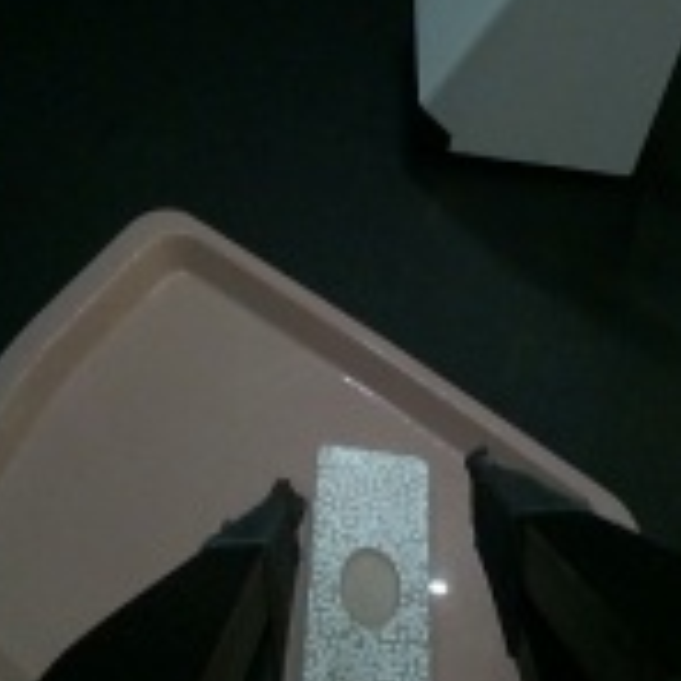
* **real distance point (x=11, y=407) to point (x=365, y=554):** 12.6 cm
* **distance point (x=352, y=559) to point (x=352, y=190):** 14.5 cm
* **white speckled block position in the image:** (x=375, y=641)
